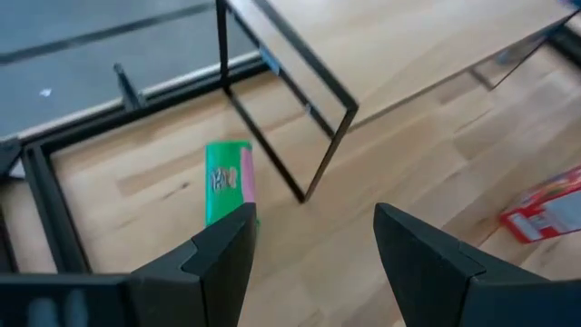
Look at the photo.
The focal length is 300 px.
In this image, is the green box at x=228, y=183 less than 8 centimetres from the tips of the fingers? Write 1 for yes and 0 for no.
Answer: 0
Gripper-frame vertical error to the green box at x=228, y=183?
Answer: 3.1 centimetres down
